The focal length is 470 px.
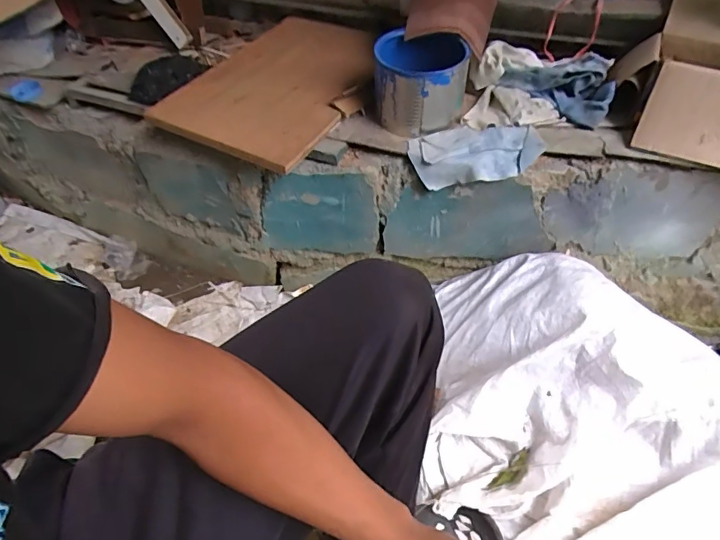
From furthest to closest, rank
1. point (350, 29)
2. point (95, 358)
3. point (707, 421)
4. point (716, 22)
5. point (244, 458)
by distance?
point (350, 29), point (716, 22), point (707, 421), point (244, 458), point (95, 358)

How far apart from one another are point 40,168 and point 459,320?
101.1 centimetres

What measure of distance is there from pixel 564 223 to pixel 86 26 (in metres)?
1.051

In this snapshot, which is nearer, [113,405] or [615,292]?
[113,405]

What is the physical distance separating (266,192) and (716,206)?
2.459 ft

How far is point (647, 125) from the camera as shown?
0.729 meters

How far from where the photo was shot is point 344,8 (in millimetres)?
1015

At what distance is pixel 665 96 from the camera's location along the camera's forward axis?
712 millimetres

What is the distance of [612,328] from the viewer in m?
0.693

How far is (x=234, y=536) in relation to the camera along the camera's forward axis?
40.9 centimetres

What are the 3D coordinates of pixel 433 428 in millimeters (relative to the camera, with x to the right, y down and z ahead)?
(114, 244, 730)

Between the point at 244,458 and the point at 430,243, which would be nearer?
the point at 244,458

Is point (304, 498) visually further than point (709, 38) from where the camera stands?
No

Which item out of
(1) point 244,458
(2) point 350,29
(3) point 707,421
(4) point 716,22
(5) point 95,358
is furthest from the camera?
(2) point 350,29

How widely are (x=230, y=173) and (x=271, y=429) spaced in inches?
23.12

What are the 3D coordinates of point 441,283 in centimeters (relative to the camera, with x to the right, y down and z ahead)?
(16.1, 2.7, 93.0)

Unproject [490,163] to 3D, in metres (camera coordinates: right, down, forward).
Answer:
(0.207, -0.169, 0.753)

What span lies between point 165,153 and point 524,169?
2.062ft

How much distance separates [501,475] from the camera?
72.2 cm

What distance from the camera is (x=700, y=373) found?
0.669 metres

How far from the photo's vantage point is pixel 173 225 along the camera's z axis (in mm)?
1020

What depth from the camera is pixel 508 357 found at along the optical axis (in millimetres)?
763

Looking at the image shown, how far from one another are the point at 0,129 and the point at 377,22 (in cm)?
87.3
